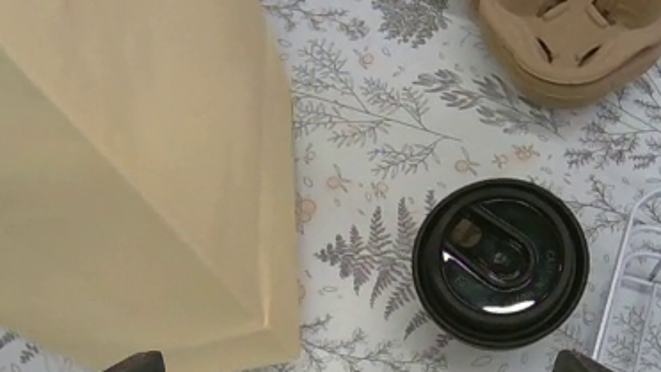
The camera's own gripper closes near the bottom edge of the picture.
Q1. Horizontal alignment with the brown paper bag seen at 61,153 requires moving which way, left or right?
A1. left

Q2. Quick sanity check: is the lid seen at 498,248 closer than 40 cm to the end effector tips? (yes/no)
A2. yes

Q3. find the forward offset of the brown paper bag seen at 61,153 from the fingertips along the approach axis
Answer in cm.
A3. approx. 9.3 cm

